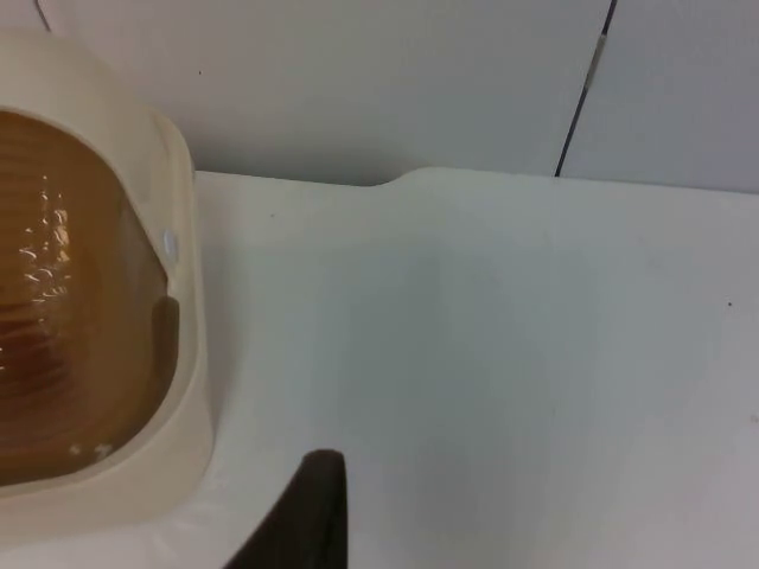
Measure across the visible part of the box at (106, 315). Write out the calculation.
Physical size ≈ 25.7 cm
Endpoints: (106, 68), (106, 525)
Size in pixels = 525 − 68 = 457 px
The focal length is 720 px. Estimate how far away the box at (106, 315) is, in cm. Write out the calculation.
Depth = focal length × physical size / size in pixels = 720 × 25.7 / 457 = 40.5 cm
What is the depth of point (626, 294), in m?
0.553
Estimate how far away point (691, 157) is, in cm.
57.5
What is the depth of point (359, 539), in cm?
45.7
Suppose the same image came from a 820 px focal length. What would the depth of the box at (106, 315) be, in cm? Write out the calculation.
Depth = focal length × physical size / size in pixels = 820 × 25.7 / 457 = 46.1 cm
